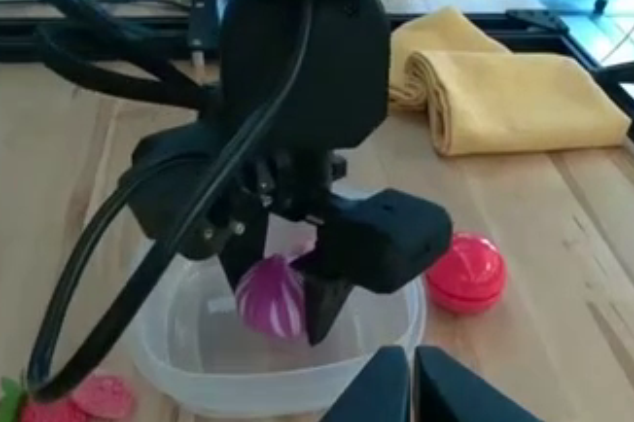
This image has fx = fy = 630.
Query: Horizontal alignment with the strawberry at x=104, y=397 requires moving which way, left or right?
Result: Left.
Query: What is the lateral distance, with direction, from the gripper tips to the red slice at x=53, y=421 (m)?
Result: Left 0.172 metres.
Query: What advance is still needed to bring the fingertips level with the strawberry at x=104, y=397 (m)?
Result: ~0.208 metres.
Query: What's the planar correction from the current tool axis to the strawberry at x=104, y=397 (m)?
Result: Left 0.152 metres / down 0.138 metres.
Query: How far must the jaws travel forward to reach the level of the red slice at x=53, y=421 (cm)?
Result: ~18.8 centimetres.
